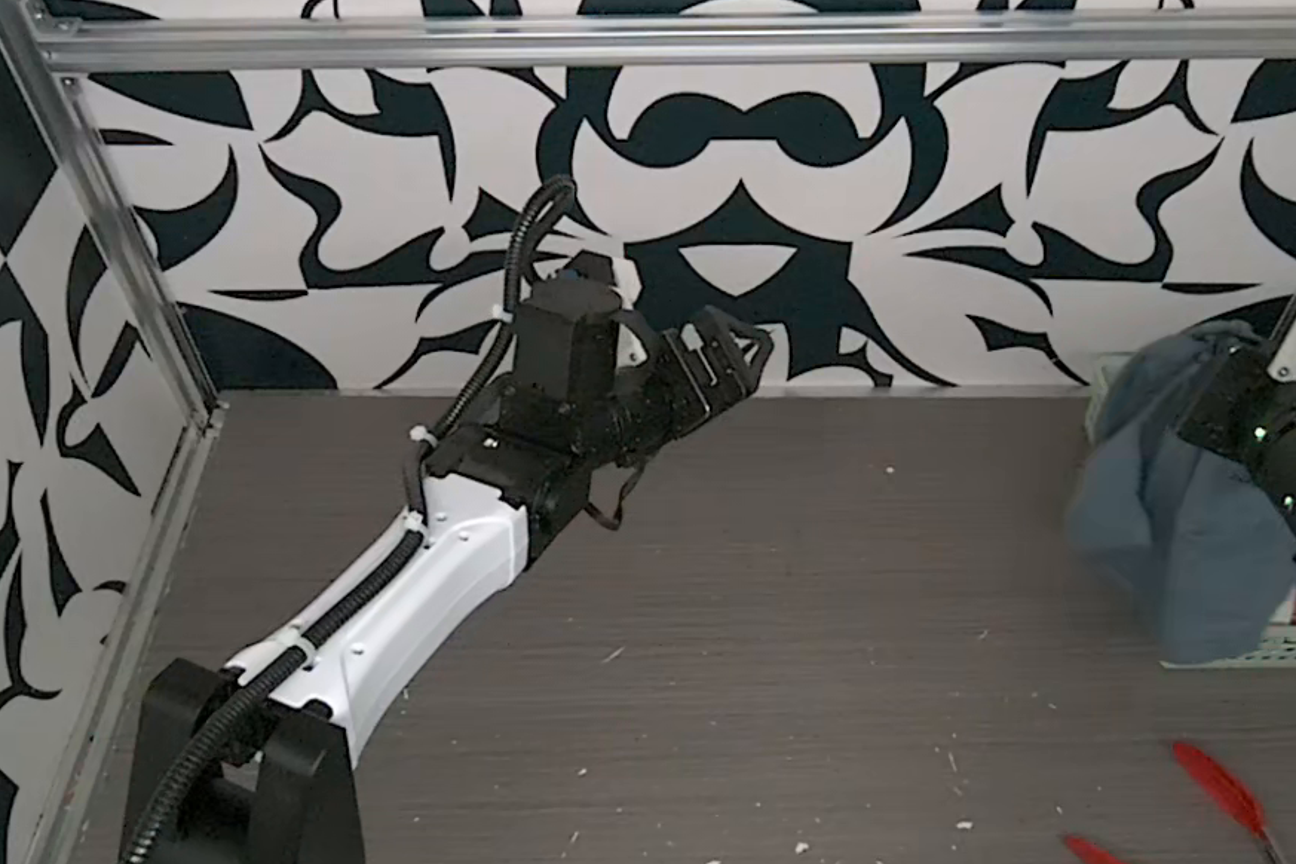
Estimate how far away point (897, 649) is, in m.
1.029
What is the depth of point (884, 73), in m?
1.004
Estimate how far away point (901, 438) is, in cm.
125.8
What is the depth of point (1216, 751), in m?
0.946
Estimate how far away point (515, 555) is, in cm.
62.8
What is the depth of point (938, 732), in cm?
97.7
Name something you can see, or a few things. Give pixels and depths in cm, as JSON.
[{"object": "red pen", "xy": [1228, 792], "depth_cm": 92.7}]
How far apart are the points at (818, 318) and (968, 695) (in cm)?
44.0
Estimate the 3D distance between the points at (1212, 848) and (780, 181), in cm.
70.2
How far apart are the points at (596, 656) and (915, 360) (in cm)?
51.1
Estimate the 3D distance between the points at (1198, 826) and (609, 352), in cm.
64.0
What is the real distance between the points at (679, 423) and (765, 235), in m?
0.420
